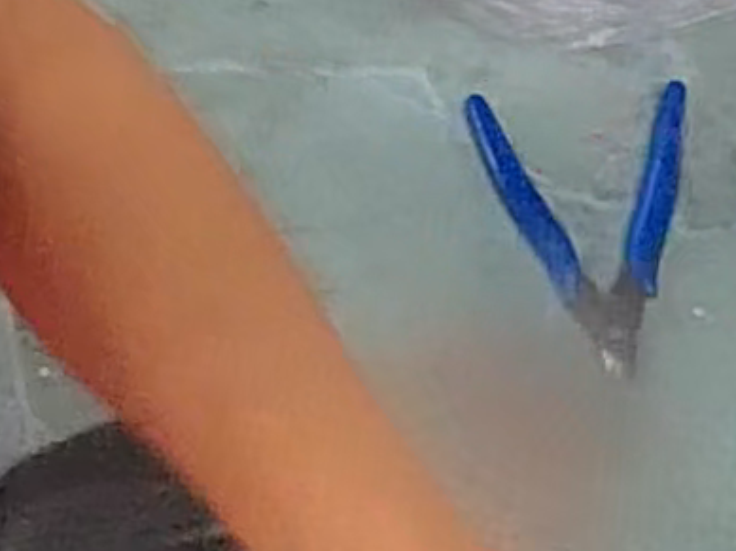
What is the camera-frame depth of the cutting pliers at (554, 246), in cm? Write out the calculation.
Opposite edges: (470, 95), (626, 369)
Real size across the view ≈ 12.2 cm
Size in pixels = √((626 − 470)² + (369 − 95)²) = 315 px
Focal length ≈ 1230 px
Depth = focal length × real size / size in pixels = 1230 × 12.2 / 315 = 47.6 cm
